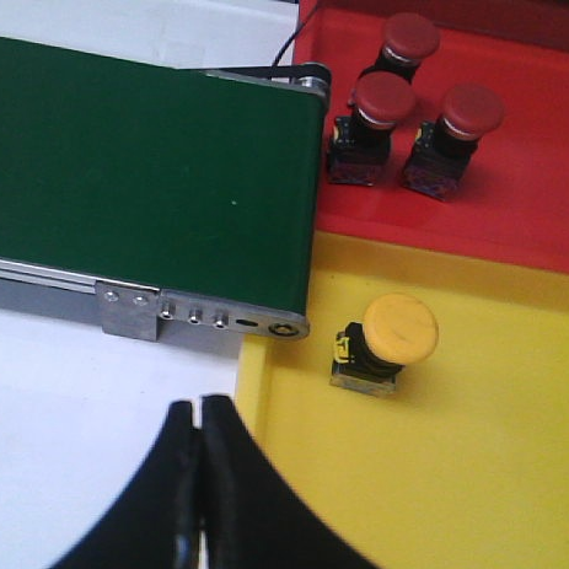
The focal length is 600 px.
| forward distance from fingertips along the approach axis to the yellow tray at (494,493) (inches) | 7 |
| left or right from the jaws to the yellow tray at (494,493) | right |
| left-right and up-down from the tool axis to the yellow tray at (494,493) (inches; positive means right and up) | 6, -6 |
